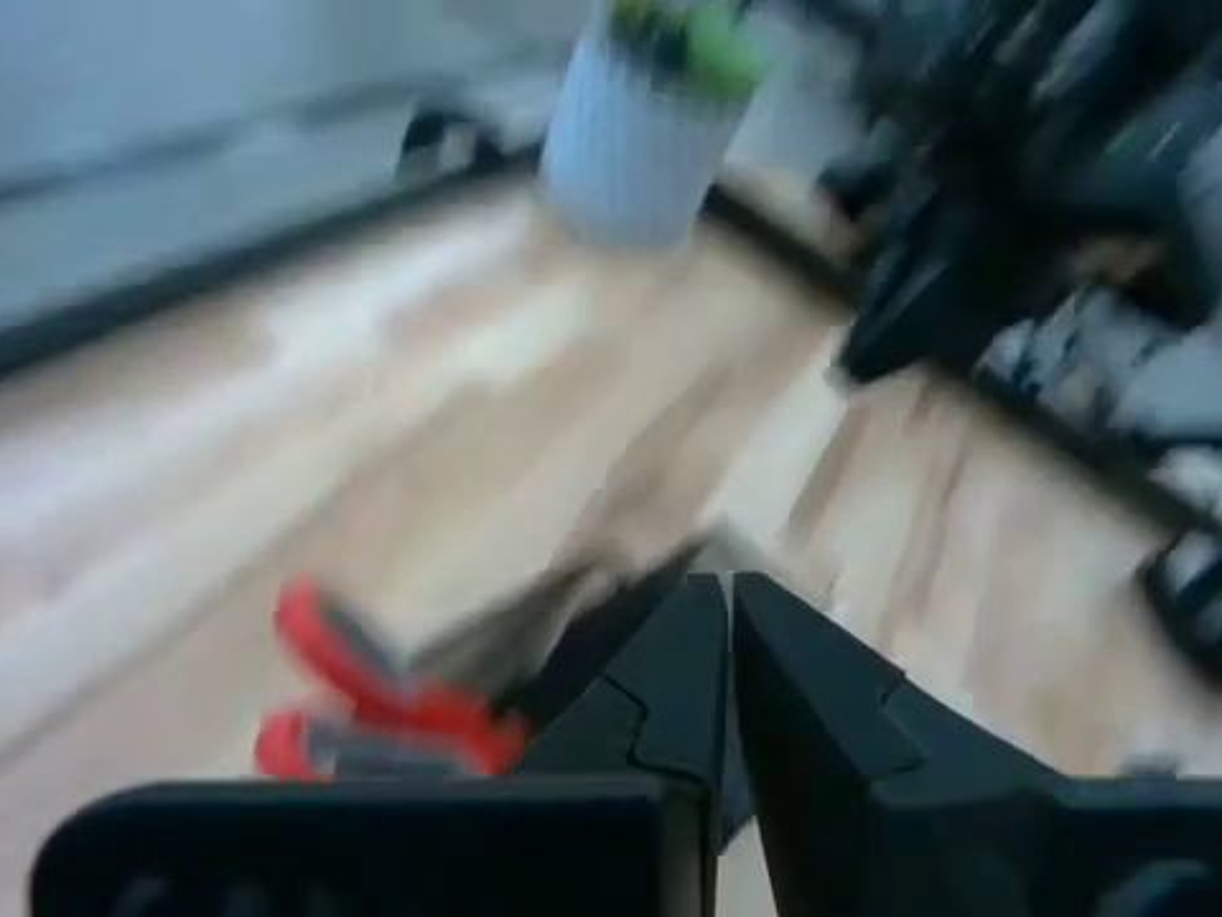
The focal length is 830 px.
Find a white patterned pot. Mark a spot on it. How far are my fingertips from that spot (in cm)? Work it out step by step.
Where the fingertips would meet: pixel (730, 609), depth ≈ 11.0 cm
White patterned pot: pixel (637, 138), depth ≈ 57.6 cm
Forward = object depth − fingertip depth = 57.6 − 11.0 = 46.6 cm
Right of the fingertips ≈ -2.2 cm
Down from the fingertips ≈ -24.8 cm
Total distance = √(forward² + right² + down²) = √(46.6² + (-2.2)² + (-24.8)²) = 52.8 cm
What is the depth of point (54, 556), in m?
0.324
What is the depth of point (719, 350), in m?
0.617
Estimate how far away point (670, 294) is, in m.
0.648
